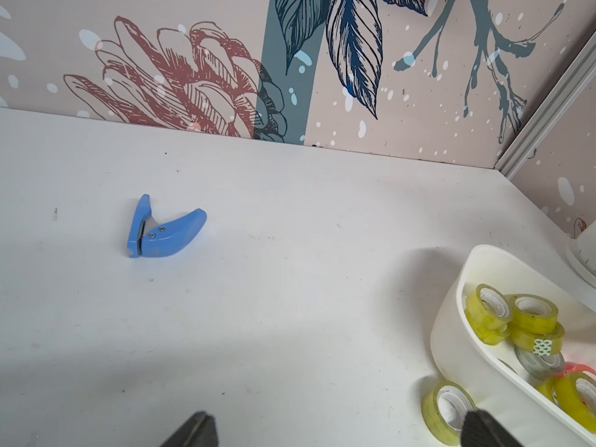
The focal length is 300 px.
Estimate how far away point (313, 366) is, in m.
0.24
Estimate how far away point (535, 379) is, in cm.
32.3
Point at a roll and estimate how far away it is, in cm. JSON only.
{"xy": [446, 415], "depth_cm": 25.6}
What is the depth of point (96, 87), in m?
0.36
